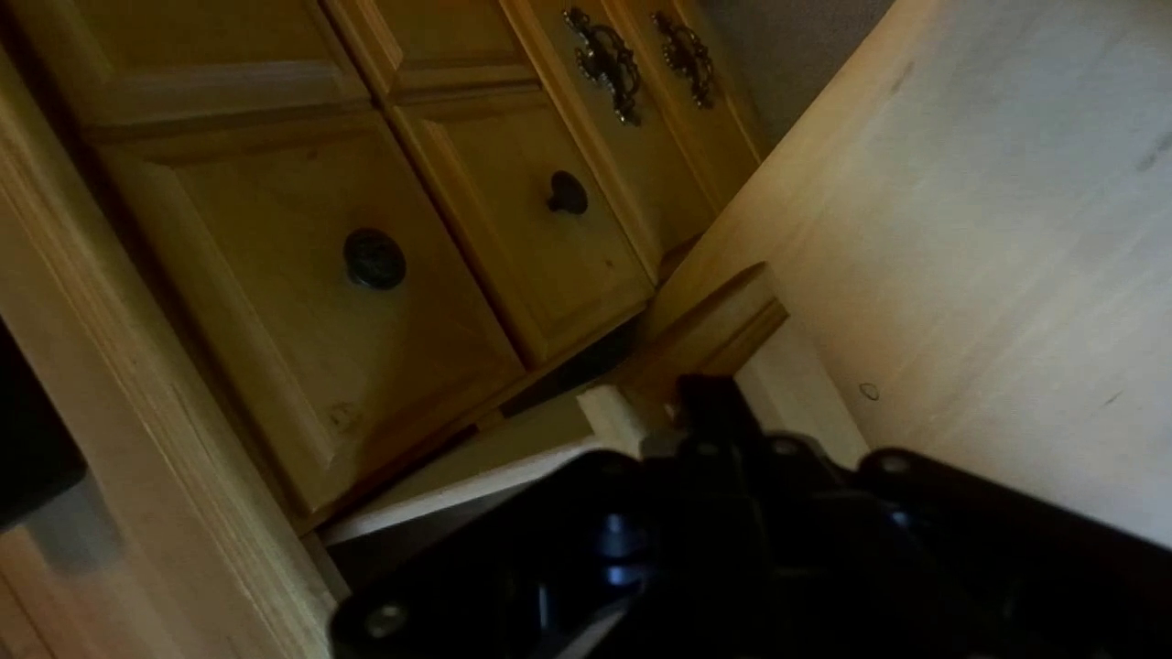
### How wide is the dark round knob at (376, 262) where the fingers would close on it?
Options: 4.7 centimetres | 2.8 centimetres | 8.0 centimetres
2.8 centimetres

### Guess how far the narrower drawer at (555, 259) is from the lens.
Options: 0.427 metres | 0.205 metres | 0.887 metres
0.427 metres

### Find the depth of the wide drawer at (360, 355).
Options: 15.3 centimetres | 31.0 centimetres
31.0 centimetres

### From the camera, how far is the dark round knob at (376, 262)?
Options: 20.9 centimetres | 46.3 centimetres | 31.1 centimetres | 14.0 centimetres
31.1 centimetres

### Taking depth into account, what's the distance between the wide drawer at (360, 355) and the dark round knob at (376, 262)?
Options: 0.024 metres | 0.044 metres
0.044 metres

